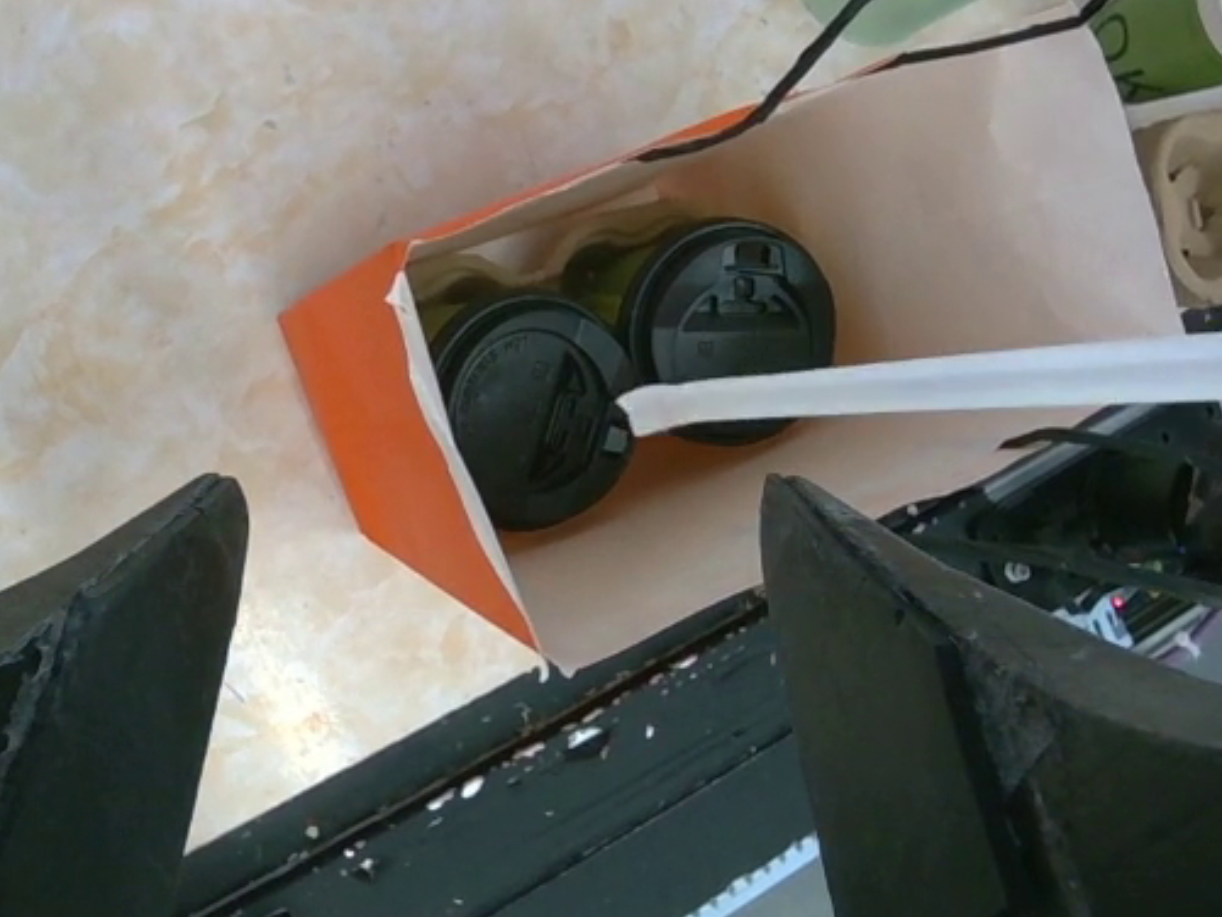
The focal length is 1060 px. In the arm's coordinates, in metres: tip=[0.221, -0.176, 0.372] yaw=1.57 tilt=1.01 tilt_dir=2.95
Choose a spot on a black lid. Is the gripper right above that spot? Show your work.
Black lid: pixel (530, 359)
Going straight down, the gripper lands at: (281, 482)
Offset right in the image ≈ 0.074 m
Offset up in the image ≈ 0.044 m
Image right, in the arm's axes = (cos(yaw), sin(yaw)) = (cos(1.57), sin(1.57)) = (0.001, 1.000)
Image up, in the arm's axes = (-sin(yaw), cos(yaw)) = (-1.000, 0.001)
Move = offset right · image right + offset up · image up = 0.074 · (0.001, 1.000) + 0.044 · (-1.000, 0.001) = (-0.044, 0.074) m
Goal = tip + move = (0.221, -0.176) + (-0.044, 0.074) = (0.177, -0.102) m
Distance to move = √((-0.044)² + 0.074²) = 0.086 m
Lined up (within 0.02 m)? 0.086 ≥ 0.02, so no
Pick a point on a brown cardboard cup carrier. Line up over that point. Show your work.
Brown cardboard cup carrier: pixel (945, 174)
Going straight down, the gripper lands at: (281, 482)
Offset right in the image ≈ 0.203 m
Offset up in the image ≈ 0.105 m
Image right, in the arm's axes = (cos(yaw), sin(yaw)) = (cos(1.57), sin(1.57)) = (0.001, 1.000)
Image up, in the arm's axes = (-sin(yaw), cos(yaw)) = (-1.000, 0.001)
Move = offset right · image right + offset up · image up = 0.203 · (0.001, 1.000) + 0.105 · (-1.000, 0.001) = (-0.105, 0.203) m
Goal = tip + move = (0.221, -0.176) + (-0.105, 0.203) = (0.116, 0.027) m
Distance to move = √((-0.105)² + 0.203²) = 0.229 m
Lined up before the move (within 0.02 m)? 0.229 ≥ 0.02, so no
